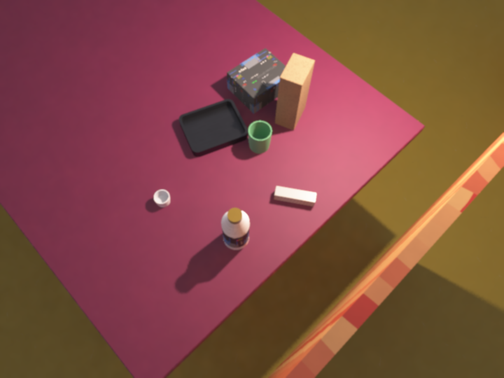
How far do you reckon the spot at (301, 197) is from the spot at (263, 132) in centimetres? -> 19.5
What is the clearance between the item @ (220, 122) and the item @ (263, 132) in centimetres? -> 0.9
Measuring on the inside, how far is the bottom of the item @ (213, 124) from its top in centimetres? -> 1.7
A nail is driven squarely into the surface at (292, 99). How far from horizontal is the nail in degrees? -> 0
